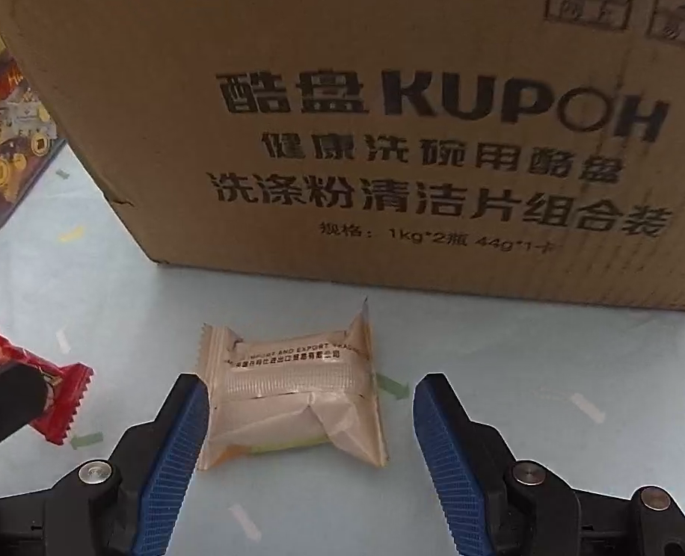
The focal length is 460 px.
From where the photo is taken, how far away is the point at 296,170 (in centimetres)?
11.9

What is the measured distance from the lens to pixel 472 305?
0.523ft

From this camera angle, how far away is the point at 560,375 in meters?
0.14

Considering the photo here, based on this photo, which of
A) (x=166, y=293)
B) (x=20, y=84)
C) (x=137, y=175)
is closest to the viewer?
(x=137, y=175)

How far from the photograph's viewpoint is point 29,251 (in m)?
0.21

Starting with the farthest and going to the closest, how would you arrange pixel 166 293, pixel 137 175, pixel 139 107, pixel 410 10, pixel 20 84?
pixel 20 84 → pixel 166 293 → pixel 137 175 → pixel 139 107 → pixel 410 10

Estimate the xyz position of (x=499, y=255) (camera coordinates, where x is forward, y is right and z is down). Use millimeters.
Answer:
(135, 48, -6)

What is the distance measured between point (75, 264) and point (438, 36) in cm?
19.3

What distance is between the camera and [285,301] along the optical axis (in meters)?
0.17

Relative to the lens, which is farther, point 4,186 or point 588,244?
point 4,186

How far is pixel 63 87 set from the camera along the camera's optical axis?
0.10 meters

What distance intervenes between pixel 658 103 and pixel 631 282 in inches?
2.93

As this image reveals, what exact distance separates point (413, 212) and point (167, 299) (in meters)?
0.11

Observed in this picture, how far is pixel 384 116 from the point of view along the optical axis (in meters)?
0.10

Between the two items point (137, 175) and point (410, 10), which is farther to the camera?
point (137, 175)

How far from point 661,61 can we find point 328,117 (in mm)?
75

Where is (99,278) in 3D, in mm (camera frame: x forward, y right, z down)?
(189, -110, 1)

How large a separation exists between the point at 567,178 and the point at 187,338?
13.9 cm

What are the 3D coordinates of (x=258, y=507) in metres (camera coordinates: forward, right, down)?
(0.130, -0.025, 0.072)

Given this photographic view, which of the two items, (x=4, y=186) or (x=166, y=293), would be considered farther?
(x=4, y=186)

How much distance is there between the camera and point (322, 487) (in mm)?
131

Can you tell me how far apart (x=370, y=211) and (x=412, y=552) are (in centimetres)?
10.1

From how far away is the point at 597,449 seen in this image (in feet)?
0.41
